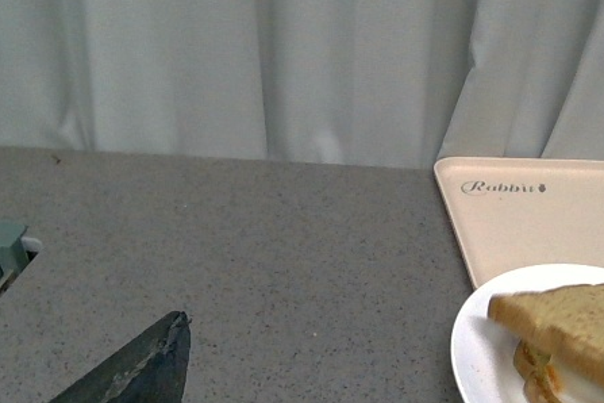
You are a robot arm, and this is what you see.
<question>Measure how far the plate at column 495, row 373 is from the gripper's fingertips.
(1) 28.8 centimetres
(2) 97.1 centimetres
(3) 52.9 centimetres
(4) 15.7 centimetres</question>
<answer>(1) 28.8 centimetres</answer>
